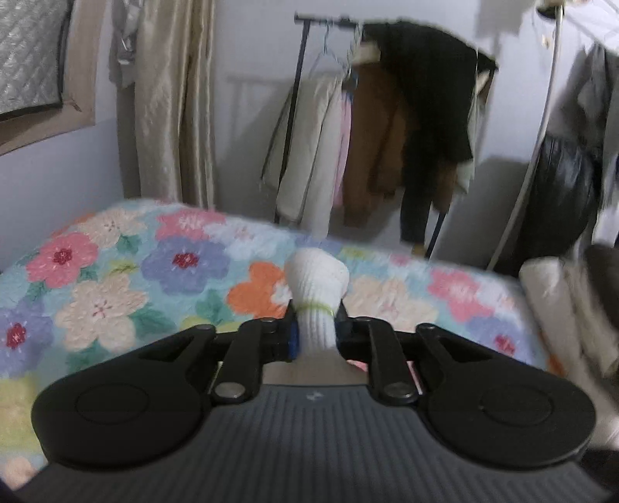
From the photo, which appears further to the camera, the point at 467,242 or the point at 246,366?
the point at 467,242

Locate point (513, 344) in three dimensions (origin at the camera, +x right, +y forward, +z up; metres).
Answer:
(0.352, 0.393, -0.181)

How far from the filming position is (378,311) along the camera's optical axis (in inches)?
16.94

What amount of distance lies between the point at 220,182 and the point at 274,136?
1.401ft

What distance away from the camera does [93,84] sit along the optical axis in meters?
0.69

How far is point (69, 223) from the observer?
1.550ft

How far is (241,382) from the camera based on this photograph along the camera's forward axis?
63 mm

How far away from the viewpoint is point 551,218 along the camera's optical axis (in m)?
0.69

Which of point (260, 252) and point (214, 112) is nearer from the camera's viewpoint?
point (260, 252)

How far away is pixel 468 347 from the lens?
77 mm

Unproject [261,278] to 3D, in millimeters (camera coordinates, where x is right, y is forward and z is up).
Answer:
(-83, 459, -60)

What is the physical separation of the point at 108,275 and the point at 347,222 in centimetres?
65.6

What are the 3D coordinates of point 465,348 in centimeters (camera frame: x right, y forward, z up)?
(4.8, 7.8, -3.4)

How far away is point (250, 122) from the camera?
3.597 feet

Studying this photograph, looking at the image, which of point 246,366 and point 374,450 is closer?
point 374,450

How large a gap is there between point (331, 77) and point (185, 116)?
1.893 feet

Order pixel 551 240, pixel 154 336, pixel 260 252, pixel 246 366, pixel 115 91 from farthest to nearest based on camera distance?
pixel 115 91, pixel 551 240, pixel 260 252, pixel 154 336, pixel 246 366

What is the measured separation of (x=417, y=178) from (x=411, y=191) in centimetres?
4.3

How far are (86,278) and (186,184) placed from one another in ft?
2.35

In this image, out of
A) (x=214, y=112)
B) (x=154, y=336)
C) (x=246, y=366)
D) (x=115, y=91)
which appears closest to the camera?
(x=246, y=366)

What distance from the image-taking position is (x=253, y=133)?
1.12 metres

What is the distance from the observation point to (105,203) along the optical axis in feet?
3.03

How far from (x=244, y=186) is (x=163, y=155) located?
43.6cm
